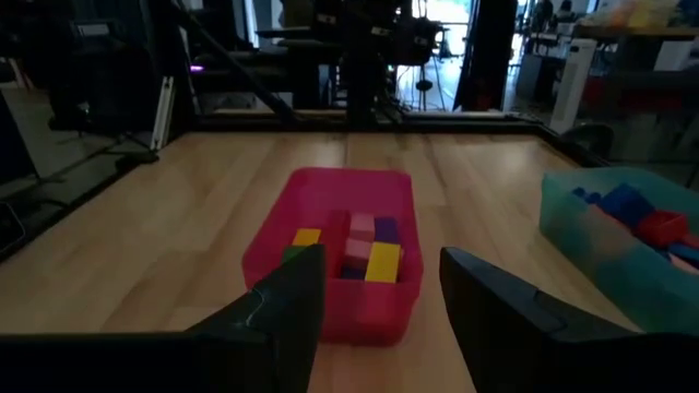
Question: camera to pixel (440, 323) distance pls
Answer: 28.3 cm.

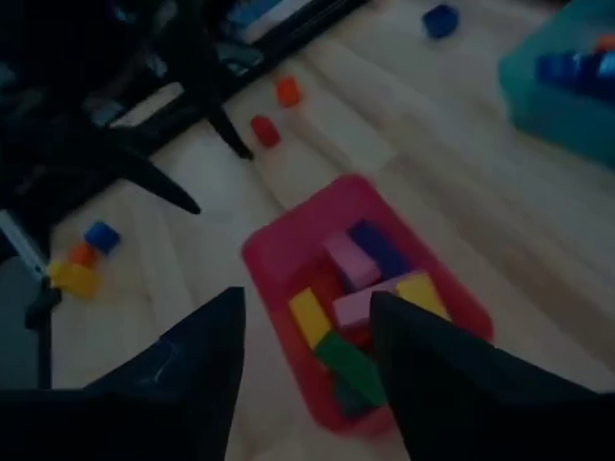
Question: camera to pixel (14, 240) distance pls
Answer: 56.5 cm.

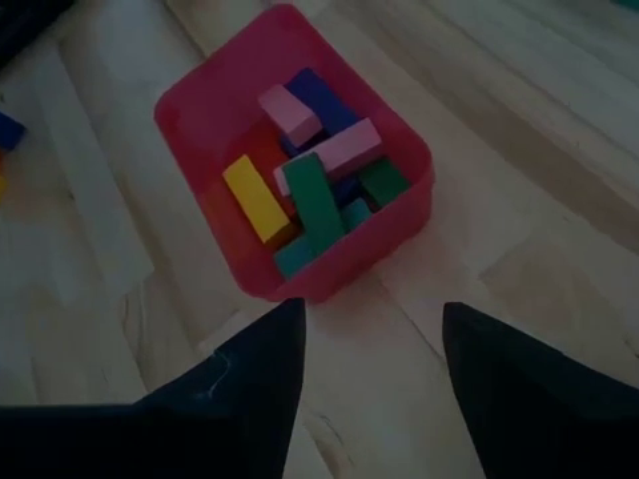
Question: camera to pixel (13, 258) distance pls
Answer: 42.7 cm.

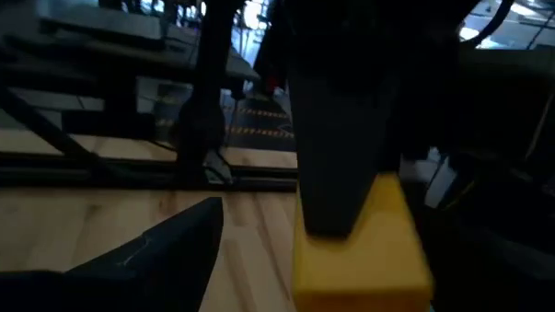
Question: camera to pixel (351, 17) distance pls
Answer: 10.6 cm.

